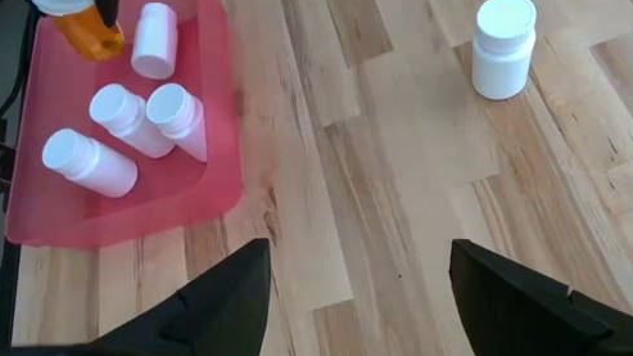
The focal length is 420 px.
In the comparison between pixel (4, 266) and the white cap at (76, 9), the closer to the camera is the white cap at (76, 9).
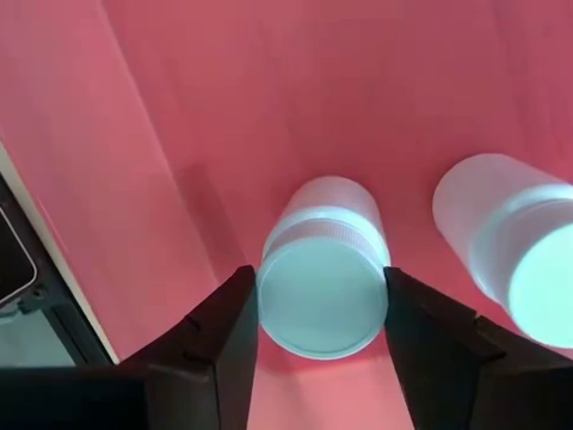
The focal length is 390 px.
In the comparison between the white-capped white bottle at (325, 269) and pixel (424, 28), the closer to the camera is the white-capped white bottle at (325, 269).
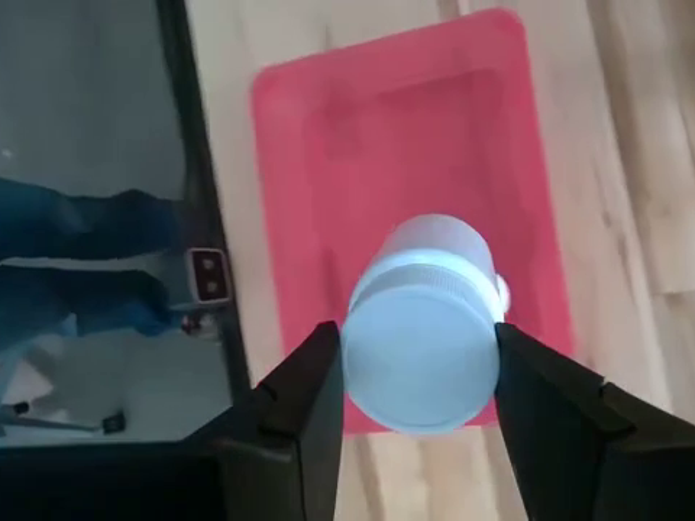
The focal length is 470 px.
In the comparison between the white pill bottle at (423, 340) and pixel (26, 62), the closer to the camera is the white pill bottle at (423, 340).
